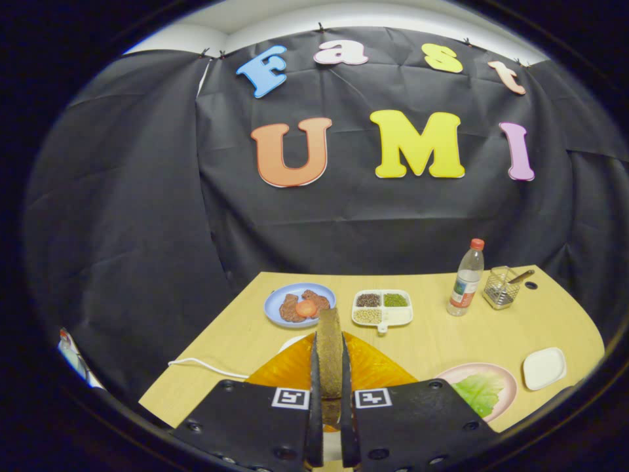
Operator: Could you estimate how far the desk at (436, 337) is from the camera (millimeters)?
Robot: 374 mm
Operator: Could you estimate how far the surface at (362, 358) is from the camera (millimeters)?
Robot: 96 mm
Operator: Could you estimate how far the surface at (459, 214) is from the camera (millimeters)?
Robot: 673 mm
